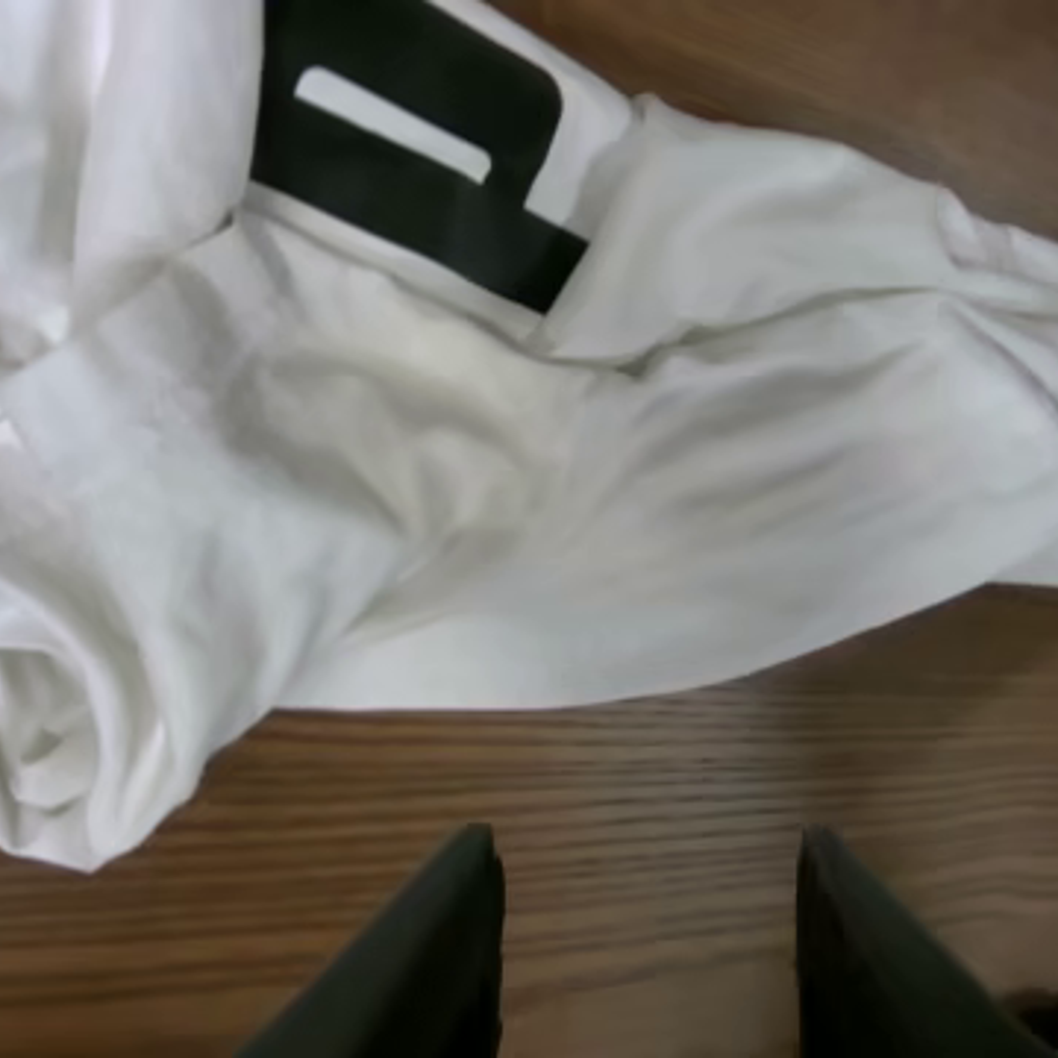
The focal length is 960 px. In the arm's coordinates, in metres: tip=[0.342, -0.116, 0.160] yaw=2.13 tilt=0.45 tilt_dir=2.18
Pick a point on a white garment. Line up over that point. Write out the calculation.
White garment: at (168, 471)
Where the gripper would land: (380, 442)
Error right in the picture ~ -0.042 m
Error up in the picture ~ 0.007 m (as if seen from straight overhead; perspective puts the point's pixel below the landing spot)
Picture right, in the arm's axes = (cos(yaw), sin(yaw)) = (cos(2.13), sin(2.13)) = (-0.531, 0.848)
Picture up, in the arm's axes = (-sin(yaw), cos(yaw)) = (-0.848, -0.531)
Move = error right * picture right + error up * picture up = -0.042 * (-0.531, 0.848) + 0.007 * (-0.848, -0.531) = (0.016, -0.039) m
Target = tip + move = (0.342, -0.116) + (0.016, -0.039) = (0.358, -0.155) m
Length of the move = sqrt(0.016**2 + (-0.039)**2) = 0.042 m
Lined up to begin with (within 0.02 m)? 0.042 >= 0.02, so no
